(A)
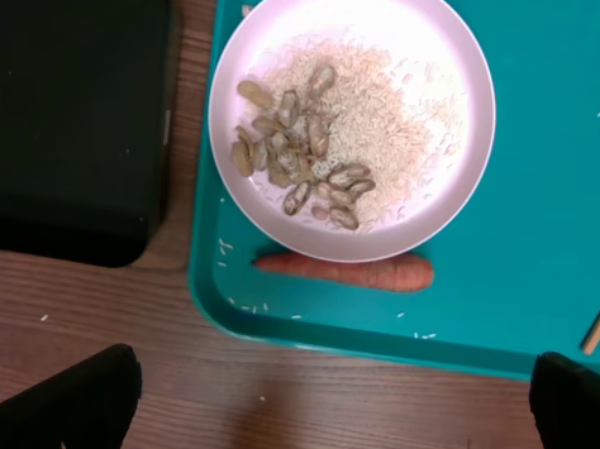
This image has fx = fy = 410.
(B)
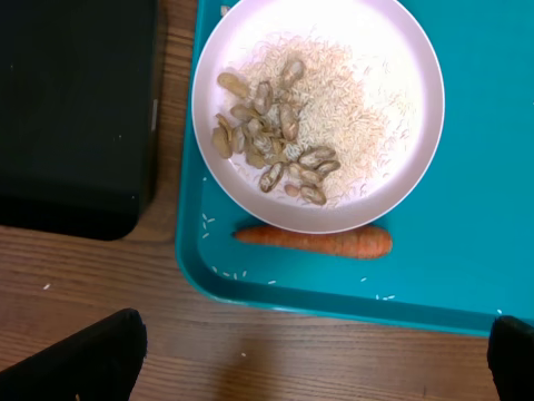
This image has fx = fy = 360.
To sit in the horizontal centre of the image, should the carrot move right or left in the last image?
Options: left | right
left
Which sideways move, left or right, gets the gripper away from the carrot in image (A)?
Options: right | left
left
